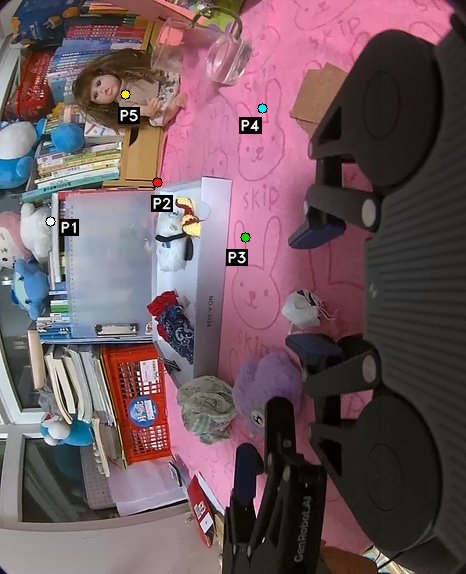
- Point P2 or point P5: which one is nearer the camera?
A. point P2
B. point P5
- B
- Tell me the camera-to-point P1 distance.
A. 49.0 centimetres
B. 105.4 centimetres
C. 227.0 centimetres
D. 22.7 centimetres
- A
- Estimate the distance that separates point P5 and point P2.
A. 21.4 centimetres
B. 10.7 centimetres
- A
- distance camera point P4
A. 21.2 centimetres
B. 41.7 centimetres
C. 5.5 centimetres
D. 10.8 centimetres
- A
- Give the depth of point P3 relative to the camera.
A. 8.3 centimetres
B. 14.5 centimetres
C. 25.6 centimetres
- C
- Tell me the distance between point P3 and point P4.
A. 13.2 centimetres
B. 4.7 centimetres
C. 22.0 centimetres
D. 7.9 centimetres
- A
